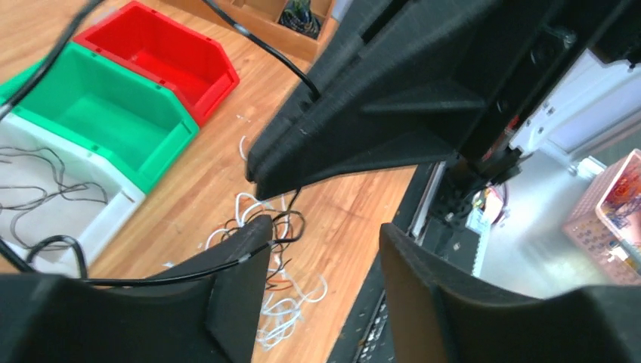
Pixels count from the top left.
<question>For this image, determine the depth of the surface at (615,121). Tell me briefly.</question>
<answer>The depth at the surface at (615,121) is 68.8 cm.</answer>
<question>Can you tell me whether the surface at (610,205) or the surface at (226,333) is closer to the camera? Answer in a sentence.</question>
<answer>In the depth comparison of the surface at (610,205) and the surface at (226,333), the closer one is the surface at (226,333).</answer>
<question>How far is the surface at (128,176) from me, looking through this camera? Tell me briefly.</question>
<answer>The depth at the surface at (128,176) is 37.5 cm.</answer>
<question>Depth comparison between the surface at (282,136) and the surface at (540,279): which is farther? Answer in a sentence.</question>
<answer>Of the surface at (282,136) and the surface at (540,279), the one farther from the camera is the surface at (540,279).</answer>
<question>If I'm looking through this camera, how far away is the surface at (130,95)? Tell me briefly.</question>
<answer>The depth of the surface at (130,95) is 43.9 cm.</answer>
